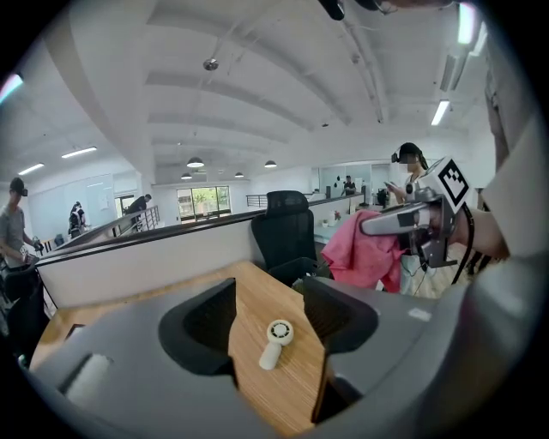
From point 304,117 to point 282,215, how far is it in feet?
15.511

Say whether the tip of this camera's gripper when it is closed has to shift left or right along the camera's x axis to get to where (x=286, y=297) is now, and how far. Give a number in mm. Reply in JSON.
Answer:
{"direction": "right", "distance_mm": 49}

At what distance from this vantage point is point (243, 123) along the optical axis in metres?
3.932

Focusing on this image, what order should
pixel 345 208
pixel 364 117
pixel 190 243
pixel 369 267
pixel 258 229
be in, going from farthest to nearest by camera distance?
pixel 364 117
pixel 345 208
pixel 258 229
pixel 190 243
pixel 369 267

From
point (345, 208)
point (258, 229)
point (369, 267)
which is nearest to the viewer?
point (369, 267)

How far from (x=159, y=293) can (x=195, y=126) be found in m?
4.663

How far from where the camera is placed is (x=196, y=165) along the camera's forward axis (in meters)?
3.325

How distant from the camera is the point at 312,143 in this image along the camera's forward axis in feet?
15.756

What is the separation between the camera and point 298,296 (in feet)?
1.522

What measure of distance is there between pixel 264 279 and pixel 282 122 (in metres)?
5.101

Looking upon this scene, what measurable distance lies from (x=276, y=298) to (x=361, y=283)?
403 mm

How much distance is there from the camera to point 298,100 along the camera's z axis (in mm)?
2867

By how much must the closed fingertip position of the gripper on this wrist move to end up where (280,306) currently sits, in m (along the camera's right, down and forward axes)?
(0.026, 0.274, 0.311)

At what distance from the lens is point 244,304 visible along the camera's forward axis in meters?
0.436

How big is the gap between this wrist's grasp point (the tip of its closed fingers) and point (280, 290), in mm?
475

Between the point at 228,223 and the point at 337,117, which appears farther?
the point at 337,117

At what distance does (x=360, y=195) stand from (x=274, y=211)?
329.5 centimetres

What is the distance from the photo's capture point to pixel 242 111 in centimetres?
319.6

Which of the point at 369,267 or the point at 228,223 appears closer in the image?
the point at 369,267

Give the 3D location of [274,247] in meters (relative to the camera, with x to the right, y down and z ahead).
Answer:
(0.021, 0.195, 0.839)

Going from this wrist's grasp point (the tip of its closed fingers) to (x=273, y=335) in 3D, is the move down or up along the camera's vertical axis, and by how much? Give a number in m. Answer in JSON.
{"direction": "down", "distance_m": 0.263}

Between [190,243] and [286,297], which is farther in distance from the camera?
[190,243]

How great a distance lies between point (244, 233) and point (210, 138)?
5.127 metres

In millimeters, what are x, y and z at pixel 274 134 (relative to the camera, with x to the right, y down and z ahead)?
(103, -3591, 4973)

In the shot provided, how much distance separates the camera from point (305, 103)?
297.0 centimetres

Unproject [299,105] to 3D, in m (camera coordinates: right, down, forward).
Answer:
(0.838, -3.369, 3.085)

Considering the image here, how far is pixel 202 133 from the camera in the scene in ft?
12.245
